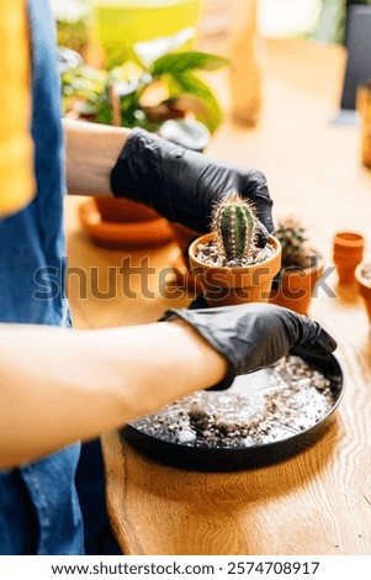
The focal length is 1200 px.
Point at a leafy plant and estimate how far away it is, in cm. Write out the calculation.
Location: (149, 87)
Opposite edges: (63, 91), (227, 63)
Apparent span = sqrt((227 - 63)**2 + (91 - 63)**2) = 166 px
True span ~ 25.7 cm
Depth = focal length * true span / apparent span = 1200 * 25.7 / 166 = 185.8 cm
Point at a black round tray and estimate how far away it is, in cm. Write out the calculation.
Location: (244, 452)
Opposite edges: (160, 462), (340, 397)
Apparent span = sqrt((340 - 160)**2 + (462 - 397)**2) = 191 px
True span ~ 20.1 cm
Depth = focal length * true span / apparent span = 1200 * 20.1 / 191 = 126.3 cm
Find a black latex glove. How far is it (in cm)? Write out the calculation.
Location: (254, 335)
Opposite edges: (162, 319), (335, 342)
Apparent span = sqrt((335 - 162)**2 + (342 - 319)**2) = 175 px
True span ~ 17.4 cm
Depth = focal length * true span / apparent span = 1200 * 17.4 / 175 = 119.3 cm
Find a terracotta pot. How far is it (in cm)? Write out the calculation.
Location: (123, 223)
Opposite edges: (79, 214), (171, 235)
Apparent span = sqrt((171 - 79)**2 + (235 - 214)**2) = 94 px
True span ~ 13.4 cm
Depth = focal length * true span / apparent span = 1200 * 13.4 / 94 = 171.1 cm
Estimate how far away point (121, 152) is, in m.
1.55
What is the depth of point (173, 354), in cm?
110.1
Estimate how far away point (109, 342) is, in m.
1.07
